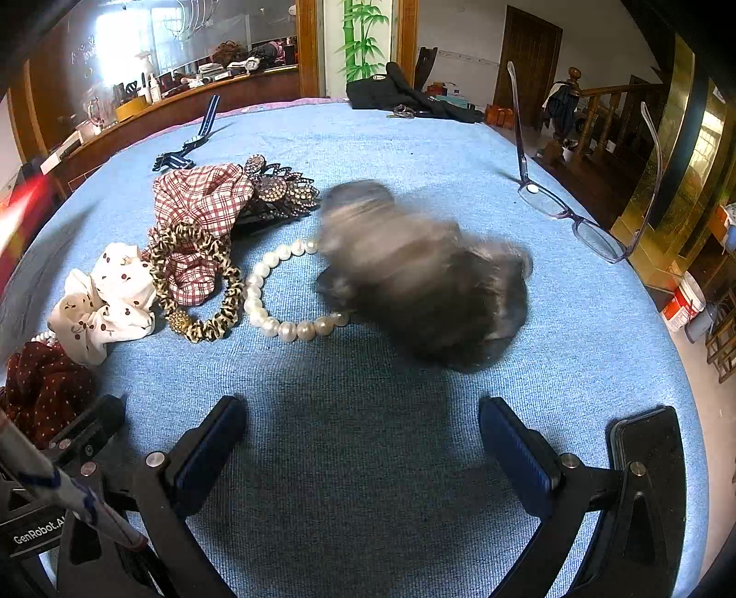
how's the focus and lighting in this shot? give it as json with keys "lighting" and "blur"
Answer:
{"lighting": "indoor, with bright light at the upper left", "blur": "motion blur on the dark grey item near the middle, most of the table is fairly clear"}
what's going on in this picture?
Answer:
a gripper hovers over a table with a blue cloth, where scrunchies, a pearly beaded loop, a pair of glasses and a blurry dark grey item can be seen.
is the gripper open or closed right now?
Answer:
it's open, with a wide gap between the two jaws.
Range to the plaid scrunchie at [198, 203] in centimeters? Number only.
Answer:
12.7
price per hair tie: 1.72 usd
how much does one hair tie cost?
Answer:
one hair tie costs 1.72 usd.
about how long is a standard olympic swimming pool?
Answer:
an olympic swimming pool is 50 metres long.
